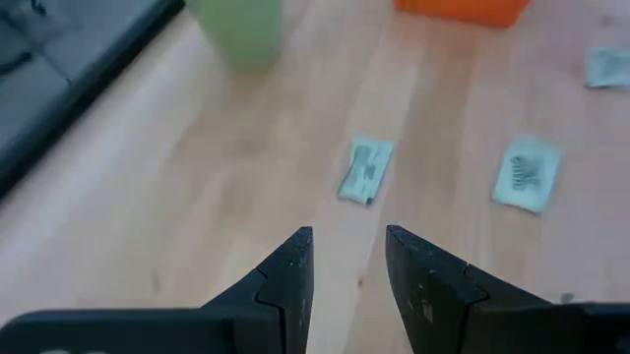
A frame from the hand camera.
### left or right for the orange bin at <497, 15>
Right

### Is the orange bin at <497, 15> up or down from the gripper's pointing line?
Up

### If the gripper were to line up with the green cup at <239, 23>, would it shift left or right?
Left

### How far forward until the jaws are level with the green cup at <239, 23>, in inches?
About 8.0 inches

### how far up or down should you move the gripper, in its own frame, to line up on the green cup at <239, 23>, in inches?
Up by 3.5 inches

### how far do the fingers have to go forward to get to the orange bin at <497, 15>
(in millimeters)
About 251 millimeters

